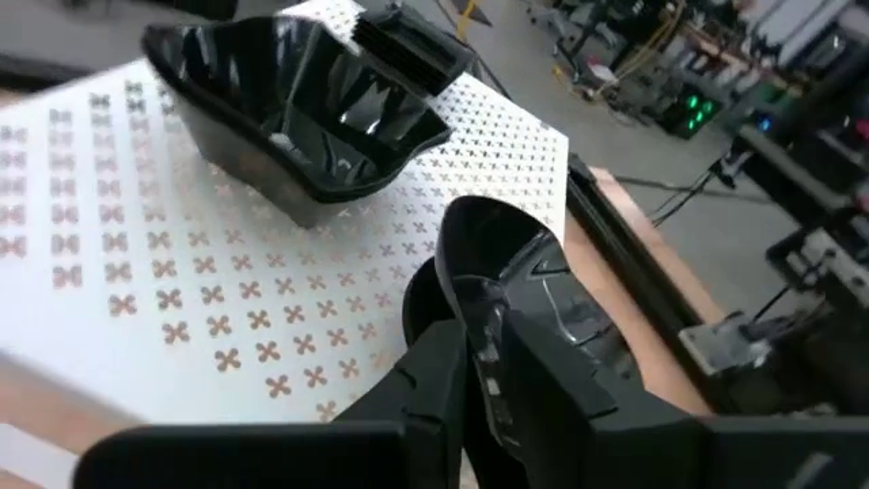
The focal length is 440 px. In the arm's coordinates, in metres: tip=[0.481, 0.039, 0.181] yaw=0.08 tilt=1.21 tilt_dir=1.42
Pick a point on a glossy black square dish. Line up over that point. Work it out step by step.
Glossy black square dish: pixel (303, 120)
Spot straight below the gripper: (391, 404)
Error right in the image ~ -0.058 m
Error up in the image ~ 0.118 m
Image right, in the arm's axes = (cos(yaw), sin(yaw)) = (cos(0.08), sin(0.08)) = (0.997, 0.080)
Image up, in the arm's axes = (-sin(yaw), cos(yaw)) = (-0.080, 0.997)
Move = error right * image right + error up * image up = -0.058 * (0.997, 0.080) + 0.118 * (-0.080, 0.997) = (-0.067, 0.113) m
Goal = tip + move = (0.481, 0.039) + (-0.067, 0.113) = (0.414, 0.152) m
Length of the move = sqrt((-0.067)**2 + 0.113**2) = 0.131 m
Already lined up (within 0.02 m)? 0.131 >= 0.02, so no
